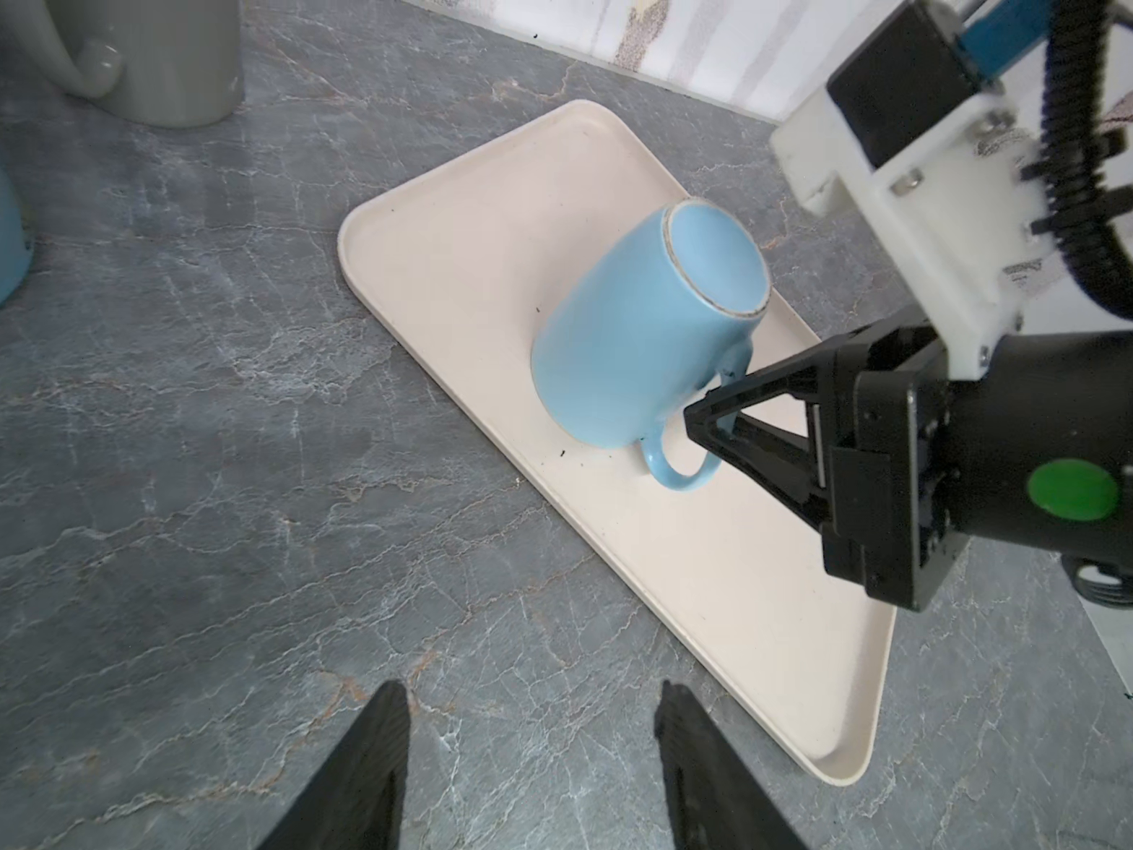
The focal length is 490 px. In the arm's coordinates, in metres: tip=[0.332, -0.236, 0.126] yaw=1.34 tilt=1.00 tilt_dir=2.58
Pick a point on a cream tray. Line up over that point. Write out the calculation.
Cream tray: pixel (467, 225)
Spot straight below the gripper: (403, 692)
Offset right in the picture ≈ 0.010 m
Offset up in the picture ≈ 0.229 m
Picture right, in the arm's axes = (cos(yaw), sin(yaw)) = (cos(1.34), sin(1.34)) = (0.229, 0.973)
Picture up, in the arm's axes = (-sin(yaw), cos(yaw)) = (-0.973, 0.229)
Move = offset right × picture right + offset up × picture up = 0.010 × (0.229, 0.973) + 0.229 × (-0.973, 0.229) = (-0.221, 0.062) m
Target = tip + move = (0.332, -0.236) + (-0.221, 0.062) = (0.111, -0.174) m
Distance to move = √((-0.221)² + 0.062²) = 0.230 m
Lined up before moving (within 0.02 m)? 0.230 ≥ 0.02, so no
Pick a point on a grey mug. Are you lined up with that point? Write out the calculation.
Grey mug: pixel (167, 69)
Spot straight below the gripper: (403, 692)
Offset right in the picture ≈ -0.135 m
Offset up in the picture ≈ 0.231 m
Picture right, in the arm's axes = (cos(yaw), sin(yaw)) = (cos(1.34), sin(1.34)) = (0.229, 0.973)
Picture up, in the arm's axes = (-sin(yaw), cos(yaw)) = (-0.973, 0.229)
Move = offset right × picture right + offset up × picture up = -0.135 × (0.229, 0.973) + 0.231 × (-0.973, 0.229) = (-0.256, -0.078) m
Target = tip + move = (0.332, -0.236) + (-0.256, -0.078) = (0.076, -0.314) m
Distance to move = √((-0.256)² + (-0.078)²) = 0.268 m
Lined up (within 0.02 m)? 0.268 ≥ 0.02, so no
